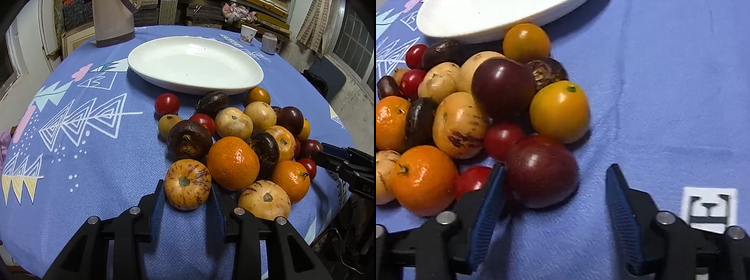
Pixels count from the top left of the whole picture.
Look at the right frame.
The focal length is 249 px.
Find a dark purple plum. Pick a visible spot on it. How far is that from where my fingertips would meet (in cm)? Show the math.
Where the fingertips would meet: at (557, 177), depth ≈ 12.9 cm
Dark purple plum: at (543, 172), depth ≈ 11.6 cm
Forward = object depth - fingertip depth = 11.6 - 12.9 = -1.3 cm
Right of the fingertips ≈ -0.7 cm
Down from the fingertips ≈ -0.6 cm
Straight-line distance = √(forward² + right² + down²) = √((-1.3)² + (-0.7)² + (-0.6)²) = 1.6 cm
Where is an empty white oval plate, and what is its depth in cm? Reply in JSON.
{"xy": [478, 33], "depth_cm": 20.4}
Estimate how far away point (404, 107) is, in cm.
17.6
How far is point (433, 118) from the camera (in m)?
0.161
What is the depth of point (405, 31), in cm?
33.8
